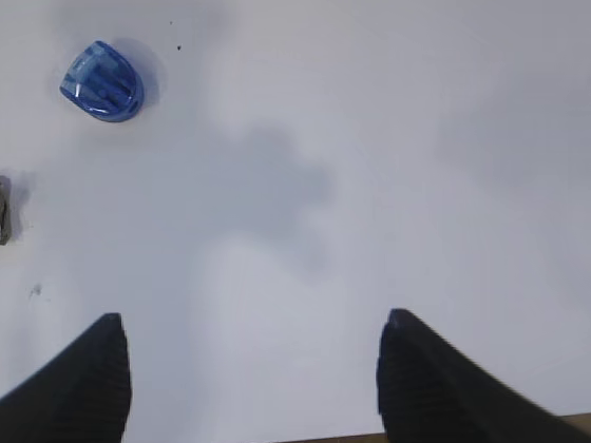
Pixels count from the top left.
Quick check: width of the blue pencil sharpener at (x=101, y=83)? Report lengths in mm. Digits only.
41

